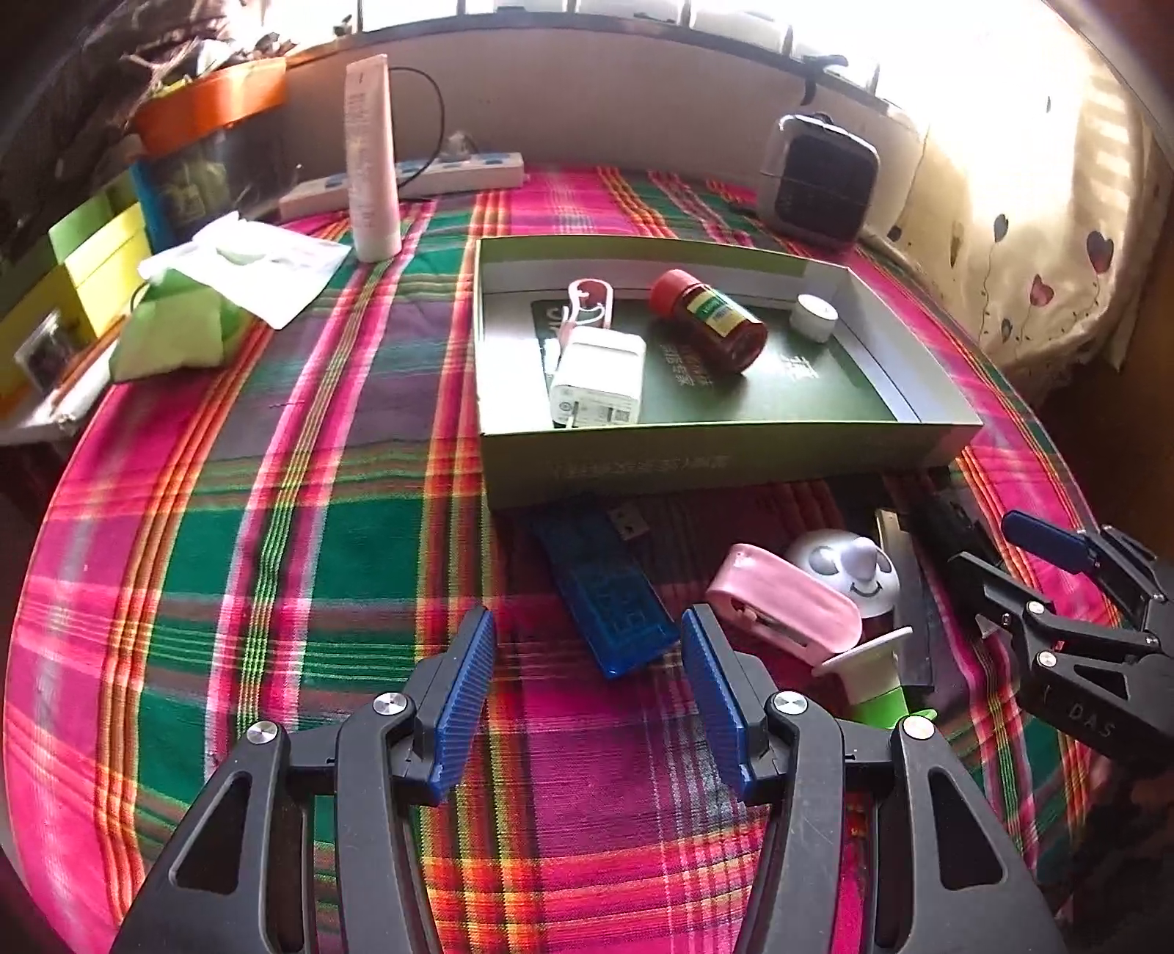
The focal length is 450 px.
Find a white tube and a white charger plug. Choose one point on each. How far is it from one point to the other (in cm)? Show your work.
White tube: at (376, 230), depth ~ 23.3 cm
White charger plug: at (596, 385), depth ~ 15.7 cm
Offset across the image ~ 19.4 cm
Depth offset = 23.3 - 15.7 = 7.6 cm
Distance = sqrt(offset across the image**2 + depth offset**2) = sqrt(19.4**2 + 7.6**2) = 20.8 cm
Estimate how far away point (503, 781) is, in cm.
10.1
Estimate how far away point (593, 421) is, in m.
0.165
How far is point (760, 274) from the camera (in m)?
0.239
